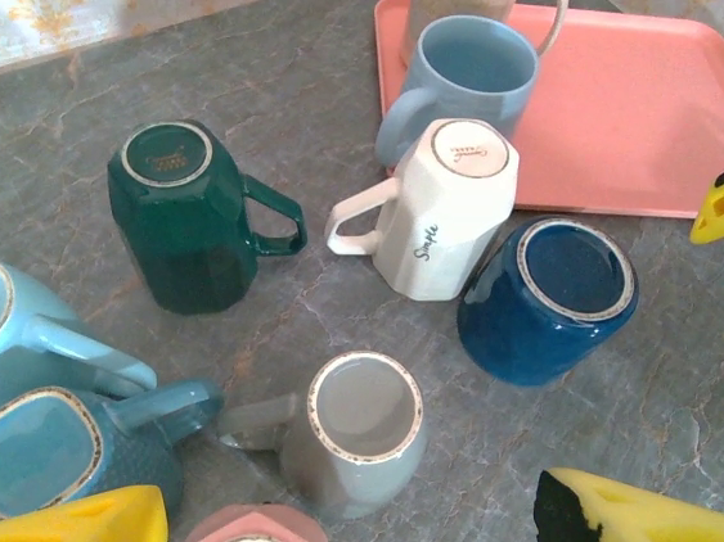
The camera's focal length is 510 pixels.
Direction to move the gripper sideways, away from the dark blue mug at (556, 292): left.
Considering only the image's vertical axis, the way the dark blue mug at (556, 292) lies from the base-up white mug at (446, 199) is down.
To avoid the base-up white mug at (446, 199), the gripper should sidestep left.
